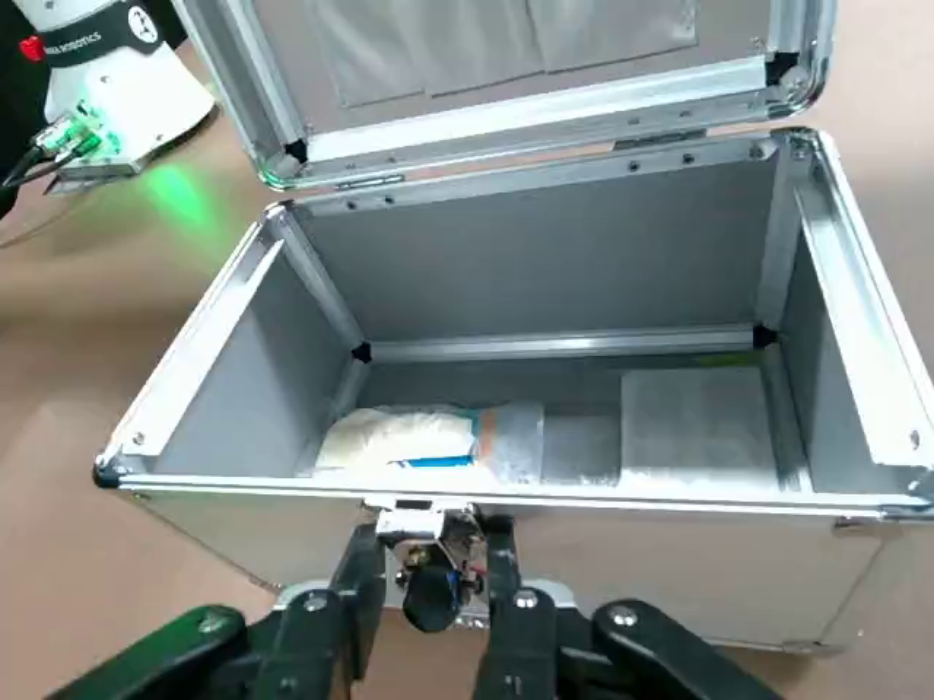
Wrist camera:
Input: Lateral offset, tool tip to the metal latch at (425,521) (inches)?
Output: 0.1 inches to the left.
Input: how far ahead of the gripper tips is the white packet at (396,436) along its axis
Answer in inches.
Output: 5.5 inches.
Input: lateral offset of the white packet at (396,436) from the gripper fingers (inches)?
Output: 1.2 inches to the left.
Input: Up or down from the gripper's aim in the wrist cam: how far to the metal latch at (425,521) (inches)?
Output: 0.5 inches up.
